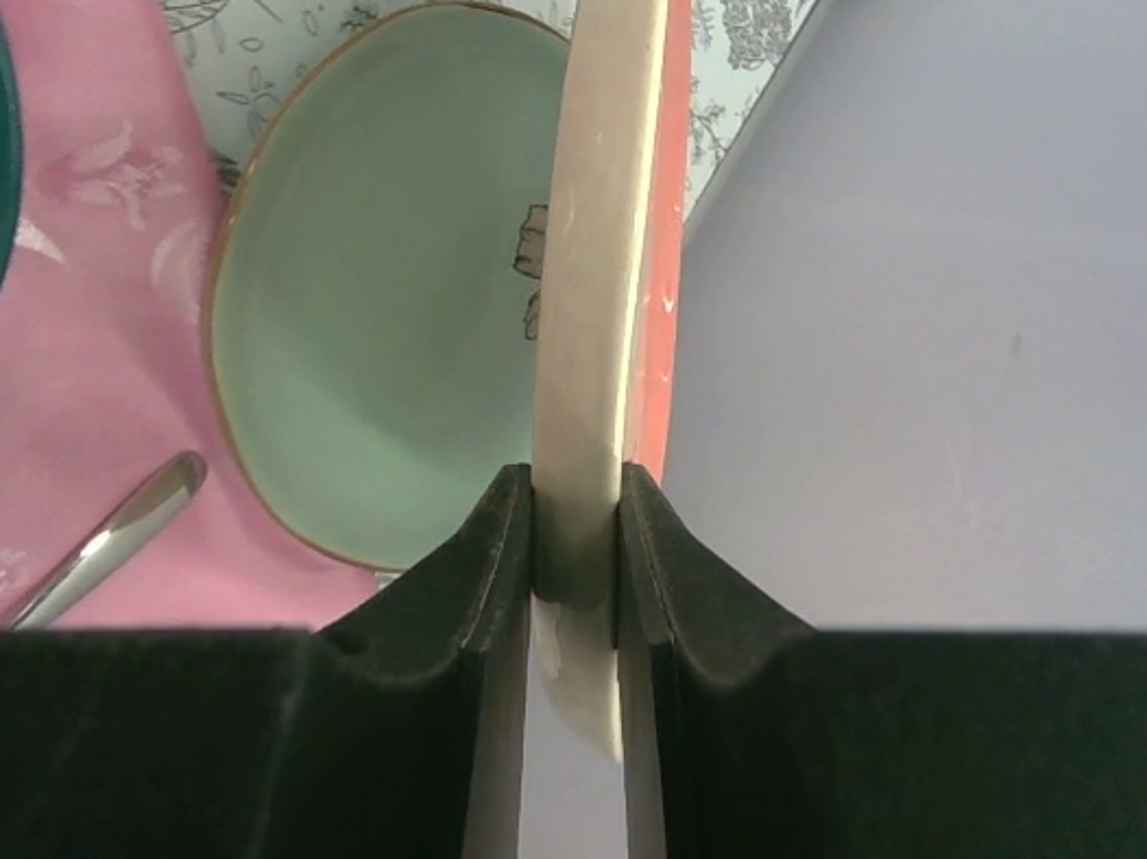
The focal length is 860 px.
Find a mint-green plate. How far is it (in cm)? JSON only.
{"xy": [378, 251], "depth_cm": 28.6}
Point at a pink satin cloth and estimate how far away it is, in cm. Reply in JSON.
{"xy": [83, 391], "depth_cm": 22.4}
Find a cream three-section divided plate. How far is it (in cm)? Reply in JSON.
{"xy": [611, 273], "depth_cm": 11.7}
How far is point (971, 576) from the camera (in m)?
0.317
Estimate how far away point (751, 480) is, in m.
0.379
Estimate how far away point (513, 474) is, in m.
0.131
